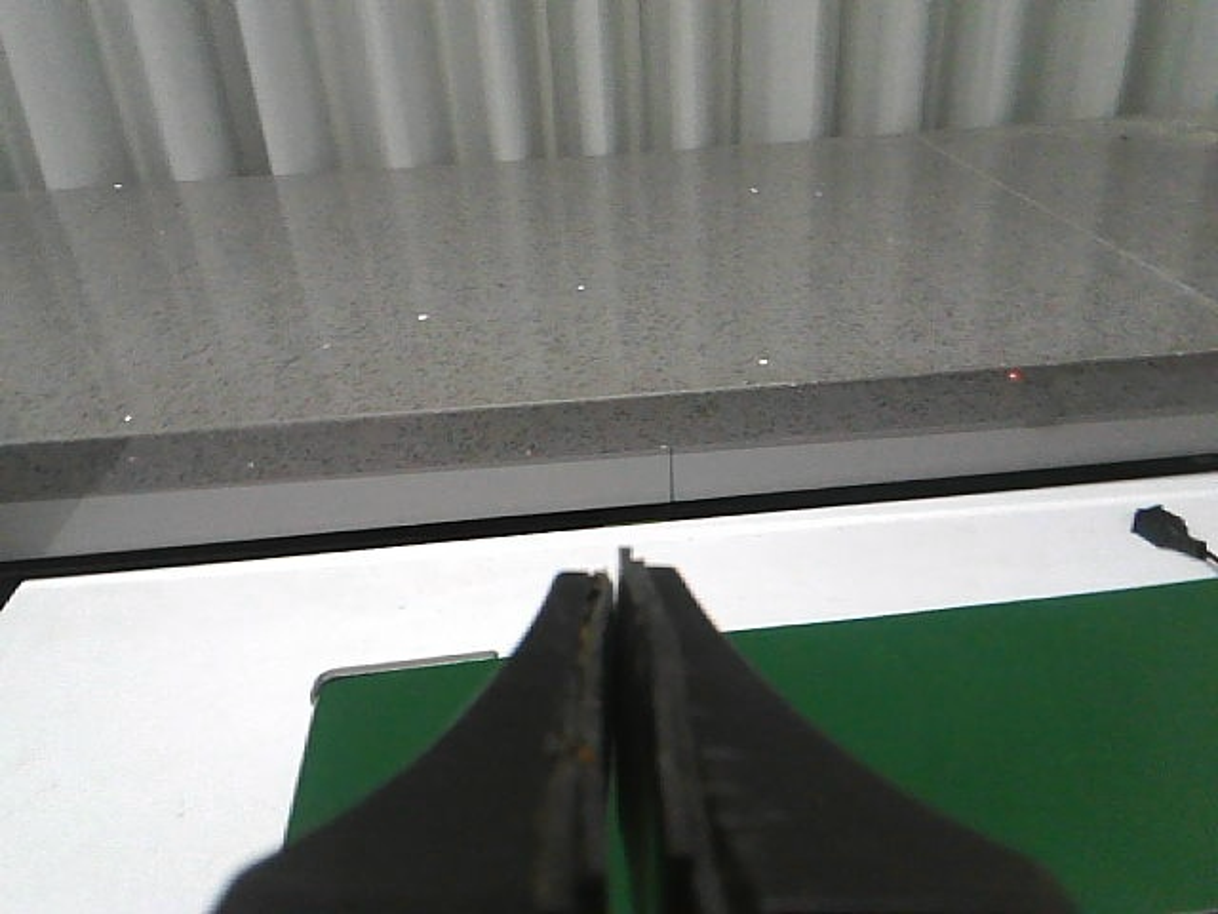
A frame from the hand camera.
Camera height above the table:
36.0 cm.
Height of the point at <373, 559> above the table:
0.0 cm.
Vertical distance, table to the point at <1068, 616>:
7.2 cm.
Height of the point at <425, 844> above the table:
30.6 cm.
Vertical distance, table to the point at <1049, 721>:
7.1 cm.
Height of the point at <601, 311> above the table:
9.5 cm.
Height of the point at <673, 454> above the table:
4.7 cm.
